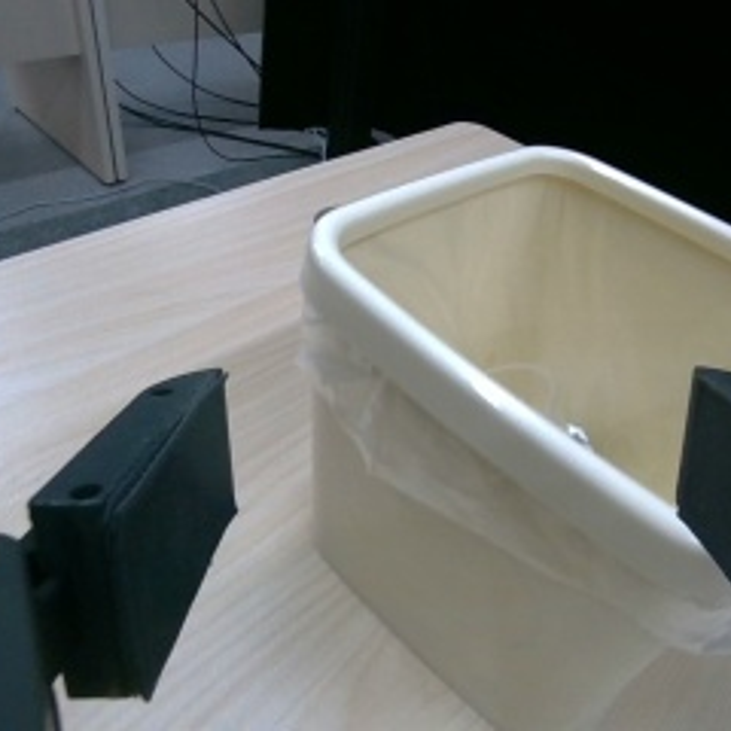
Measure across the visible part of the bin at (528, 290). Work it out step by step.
Real span ≈ 21.0 cm
Edge pixels: (435, 671), (653, 191)
Span in the image = √((653 - 435)² + (671 - 191)²) = 527 px
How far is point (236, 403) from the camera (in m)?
0.350
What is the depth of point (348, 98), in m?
1.589
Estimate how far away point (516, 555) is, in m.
0.182
